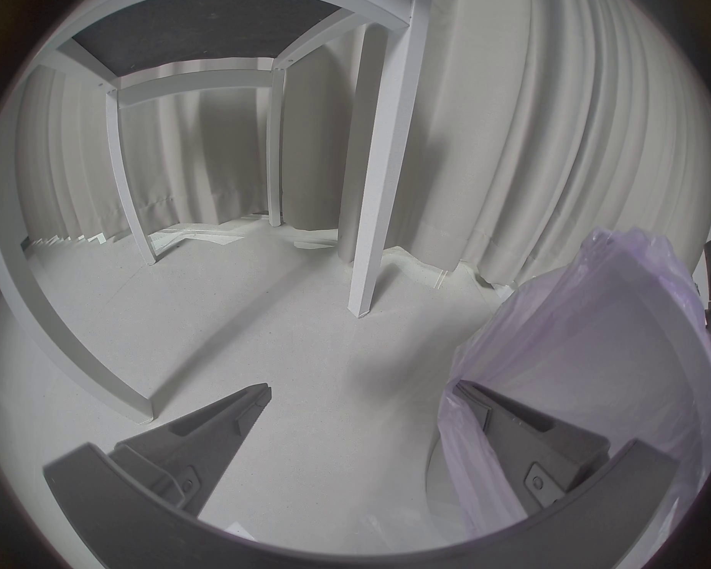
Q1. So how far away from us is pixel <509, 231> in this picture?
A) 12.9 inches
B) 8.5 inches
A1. A

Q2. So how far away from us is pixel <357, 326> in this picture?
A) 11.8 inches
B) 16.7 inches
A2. A

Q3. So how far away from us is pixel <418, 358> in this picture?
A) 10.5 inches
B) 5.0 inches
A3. A

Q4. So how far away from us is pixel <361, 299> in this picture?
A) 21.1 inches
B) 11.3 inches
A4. B

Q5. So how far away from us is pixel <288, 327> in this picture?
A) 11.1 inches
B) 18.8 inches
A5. A

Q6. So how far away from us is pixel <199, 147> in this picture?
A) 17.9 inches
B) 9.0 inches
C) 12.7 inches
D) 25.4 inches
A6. C

